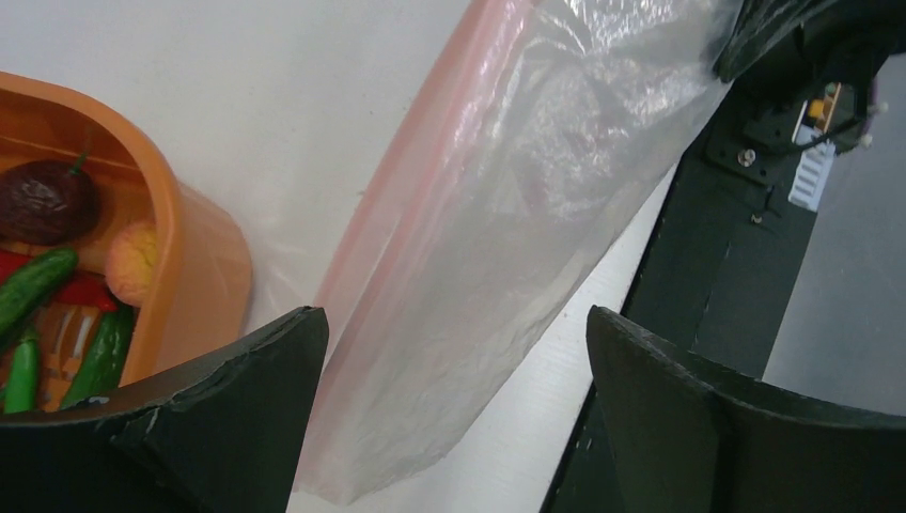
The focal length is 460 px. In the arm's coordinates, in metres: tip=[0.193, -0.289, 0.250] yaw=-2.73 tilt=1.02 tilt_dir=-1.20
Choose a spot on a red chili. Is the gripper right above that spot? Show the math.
Red chili: at (83, 293)
Going straight down, the gripper lands at: (433, 327)
Offset right in the picture ≈ -0.242 m
Offset up in the picture ≈ 0.021 m
Picture right, in the arm's axes = (cos(yaw), sin(yaw)) = (cos(-2.73), sin(-2.73)) = (-0.916, -0.400)
Picture up, in the arm's axes = (-sin(yaw), cos(yaw)) = (0.400, -0.916)
Move = offset right × picture right + offset up × picture up = -0.242 × (-0.916, -0.400) + 0.021 × (0.400, -0.916) = (0.230, 0.078) m
New position = tip + move = (0.193, -0.289) + (0.230, 0.078) = (0.423, -0.211) m
Length of the move = √(0.230² + 0.078²) = 0.243 m
Lined up (within 0.02 m)? 0.243 ≥ 0.02, so no
